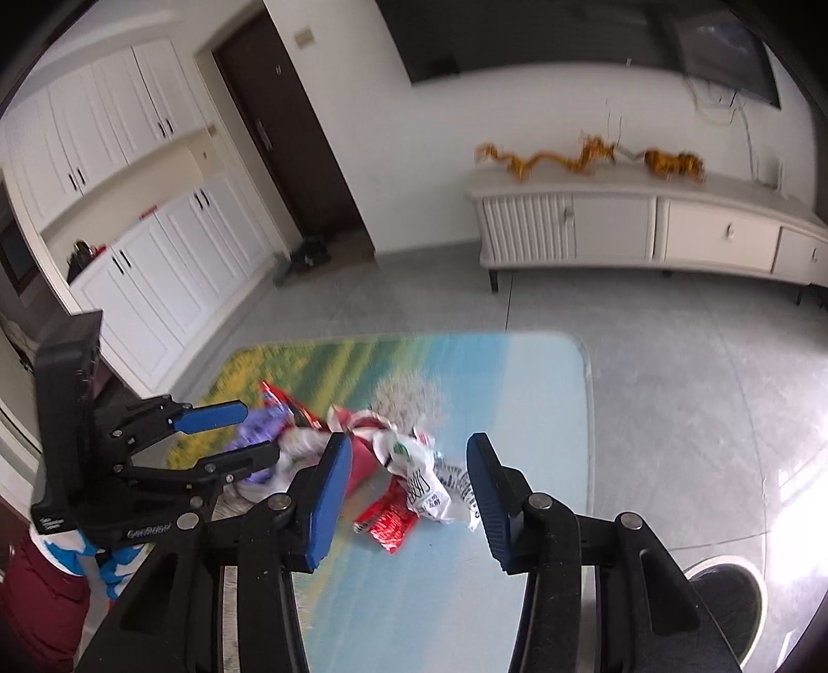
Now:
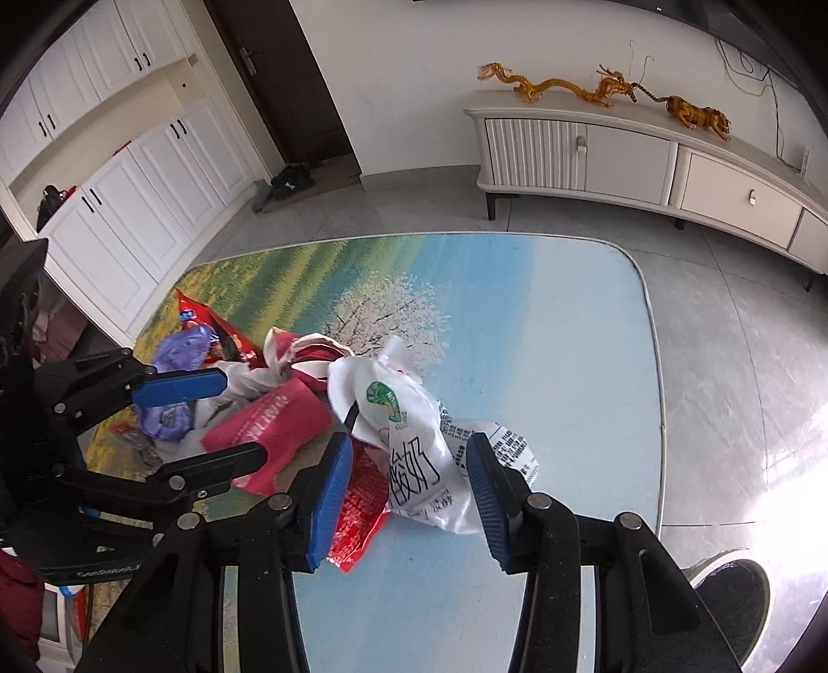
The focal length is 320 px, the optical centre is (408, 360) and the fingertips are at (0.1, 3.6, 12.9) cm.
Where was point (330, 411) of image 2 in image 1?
[377, 461]
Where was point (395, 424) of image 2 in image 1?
[409, 463]
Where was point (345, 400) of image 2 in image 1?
[383, 453]
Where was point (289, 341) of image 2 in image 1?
[347, 416]
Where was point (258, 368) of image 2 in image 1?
[324, 433]
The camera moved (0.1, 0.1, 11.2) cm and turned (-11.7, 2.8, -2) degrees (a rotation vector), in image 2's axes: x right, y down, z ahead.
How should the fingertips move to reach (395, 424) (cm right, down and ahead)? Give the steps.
In image 1: (409, 463)
Lens distortion: too large to triangulate
Depth ≈ 12.2 cm
Right of the camera = (x − centre x) × depth ÷ focal length = (395 − 408) × 12.2 ÷ 320 = -0.5 cm
Down from the camera = (y − centre y) × depth ÷ focal length = (424 − 360) × 12.2 ÷ 320 = 2.4 cm
Offset = (right, down, depth) − fingertips = (-0.5, 2.4, 12.2) − (0.1, 3.6, 12.9) = (-0.6, -1.2, -0.7) cm
Between the fingers? maybe
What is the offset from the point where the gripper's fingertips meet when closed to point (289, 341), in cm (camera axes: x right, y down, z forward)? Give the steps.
In image 1: (347, 416)
Lens distortion: too large to triangulate
Depth ≈ 19.5 cm
Right of the camera ≈ -7.7 cm
Down from the camera ≈ -1.2 cm
Offset = (right, down, depth) − fingertips = (-7.7, -1.2, 19.5) − (0.1, 3.6, 12.9) = (-7.8, -4.8, 6.6) cm
Between the fingers? no
